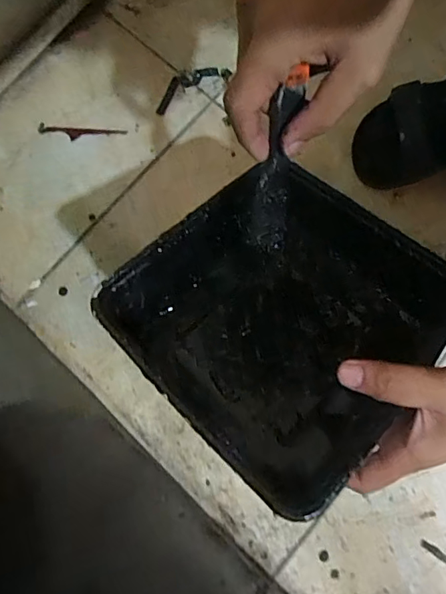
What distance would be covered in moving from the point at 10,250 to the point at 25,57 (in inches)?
9.49

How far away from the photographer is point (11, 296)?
23.41 inches

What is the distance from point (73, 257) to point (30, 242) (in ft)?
0.184

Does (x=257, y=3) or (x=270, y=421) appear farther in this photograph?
(x=270, y=421)

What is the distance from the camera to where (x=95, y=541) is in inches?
21.35

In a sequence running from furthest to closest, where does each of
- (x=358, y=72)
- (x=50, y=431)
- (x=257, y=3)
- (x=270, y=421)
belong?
(x=50, y=431) → (x=270, y=421) → (x=358, y=72) → (x=257, y=3)

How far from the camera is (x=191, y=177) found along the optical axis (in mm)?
578

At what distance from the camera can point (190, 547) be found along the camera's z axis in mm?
552

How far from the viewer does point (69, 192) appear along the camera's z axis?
1.934ft

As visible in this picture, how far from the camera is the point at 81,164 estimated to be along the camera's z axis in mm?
590

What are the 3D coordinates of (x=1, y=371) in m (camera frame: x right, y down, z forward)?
(-0.193, 0.057, 0.469)

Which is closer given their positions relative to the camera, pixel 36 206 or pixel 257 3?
pixel 257 3

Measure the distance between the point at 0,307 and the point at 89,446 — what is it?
7.21 inches

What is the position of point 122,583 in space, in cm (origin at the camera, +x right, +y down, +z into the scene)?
(-9.1, 26.4, 53.6)

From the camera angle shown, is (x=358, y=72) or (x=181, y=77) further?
(x=181, y=77)

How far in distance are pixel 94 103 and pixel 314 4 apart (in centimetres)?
44.1

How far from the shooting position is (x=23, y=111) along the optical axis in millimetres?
600

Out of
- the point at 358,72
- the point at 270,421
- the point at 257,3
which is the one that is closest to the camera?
the point at 257,3

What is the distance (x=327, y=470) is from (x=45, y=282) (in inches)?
15.55

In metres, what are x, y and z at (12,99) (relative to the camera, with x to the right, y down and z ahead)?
(-0.263, -0.255, 0.602)

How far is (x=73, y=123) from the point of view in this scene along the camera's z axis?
23.29 inches

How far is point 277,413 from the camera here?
369mm

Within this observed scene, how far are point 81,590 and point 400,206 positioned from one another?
19.79 inches
